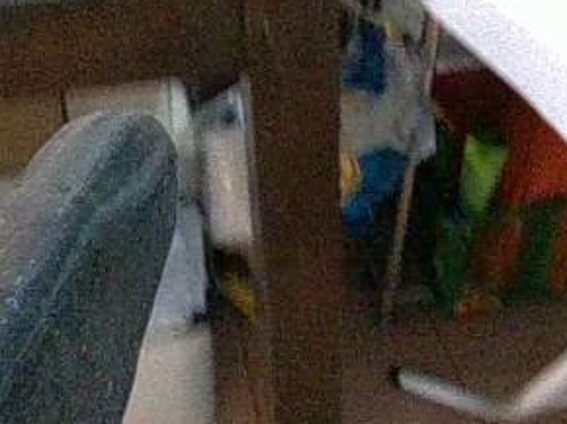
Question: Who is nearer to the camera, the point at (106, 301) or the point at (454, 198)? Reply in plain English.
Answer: The point at (106, 301), it seems.

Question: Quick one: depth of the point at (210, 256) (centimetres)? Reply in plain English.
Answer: Close to 105cm.

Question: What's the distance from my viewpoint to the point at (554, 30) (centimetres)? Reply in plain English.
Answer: Depth: 36cm.

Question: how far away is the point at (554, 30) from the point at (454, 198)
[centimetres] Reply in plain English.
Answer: Best guess: 72cm.

